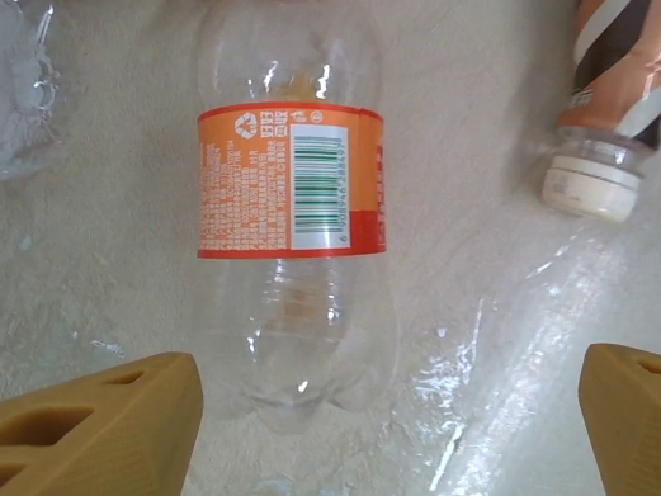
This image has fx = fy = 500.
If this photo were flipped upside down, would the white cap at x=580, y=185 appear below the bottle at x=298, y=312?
yes
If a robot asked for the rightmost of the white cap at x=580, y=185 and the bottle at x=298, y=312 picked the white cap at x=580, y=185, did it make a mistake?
no
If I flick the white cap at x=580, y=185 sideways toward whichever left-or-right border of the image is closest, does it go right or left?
right
